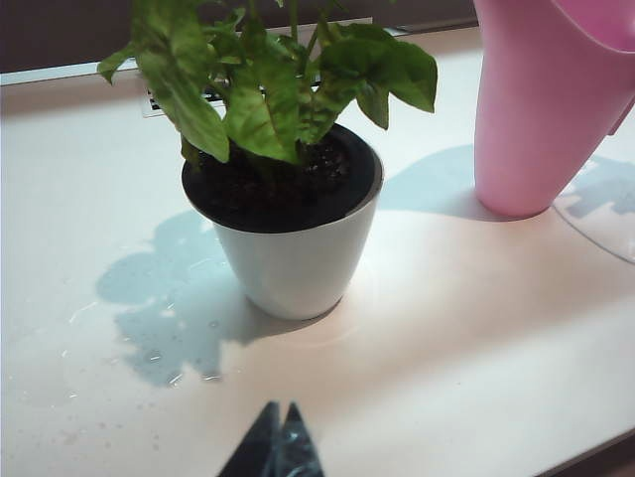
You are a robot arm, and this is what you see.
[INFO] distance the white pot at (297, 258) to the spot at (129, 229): 23.7 cm
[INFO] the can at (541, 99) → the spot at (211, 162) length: 26.4 cm
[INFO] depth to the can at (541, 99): 36.4 cm
